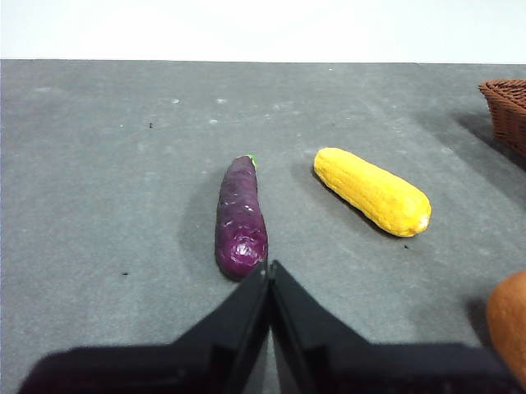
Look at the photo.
Q: my fingertips and the long dark purple eggplant, less than 0.09 meters apart? True or false?
A: False.
